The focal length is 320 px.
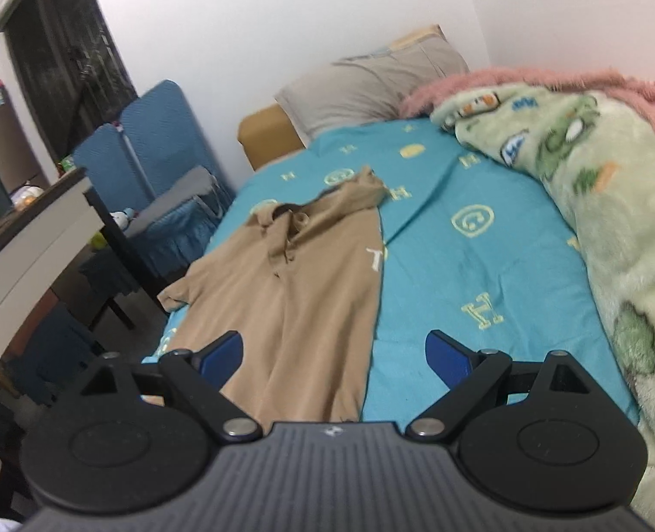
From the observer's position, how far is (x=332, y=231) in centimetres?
52.9

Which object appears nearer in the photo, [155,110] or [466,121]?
[466,121]

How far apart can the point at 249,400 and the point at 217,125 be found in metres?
1.281

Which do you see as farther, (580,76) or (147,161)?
(147,161)

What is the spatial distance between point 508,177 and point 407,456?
0.596 m

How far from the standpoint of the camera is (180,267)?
120.6 centimetres

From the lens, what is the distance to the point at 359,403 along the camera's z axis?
0.286 metres

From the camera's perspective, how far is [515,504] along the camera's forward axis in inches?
1.29

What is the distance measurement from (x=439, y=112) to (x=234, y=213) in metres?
0.607

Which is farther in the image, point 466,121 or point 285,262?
point 466,121

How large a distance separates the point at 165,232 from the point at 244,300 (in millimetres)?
807

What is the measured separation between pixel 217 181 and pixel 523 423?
1395 millimetres

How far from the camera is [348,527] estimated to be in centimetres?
3.4

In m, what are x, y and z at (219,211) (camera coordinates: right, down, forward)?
(-0.425, -0.213, 1.199)

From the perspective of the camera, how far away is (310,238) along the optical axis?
0.536 metres

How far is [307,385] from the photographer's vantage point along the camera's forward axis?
306mm

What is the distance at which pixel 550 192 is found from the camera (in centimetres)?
38.4

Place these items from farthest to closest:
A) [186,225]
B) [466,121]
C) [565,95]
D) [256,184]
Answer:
[186,225]
[256,184]
[466,121]
[565,95]

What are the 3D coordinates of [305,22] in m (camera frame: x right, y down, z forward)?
(-0.094, -0.949, 0.988)

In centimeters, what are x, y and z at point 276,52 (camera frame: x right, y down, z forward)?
(-21.0, -84.9, 106.6)

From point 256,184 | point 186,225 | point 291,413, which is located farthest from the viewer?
point 186,225

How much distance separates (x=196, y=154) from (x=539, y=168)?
1.333 metres

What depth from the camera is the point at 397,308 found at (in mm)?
380
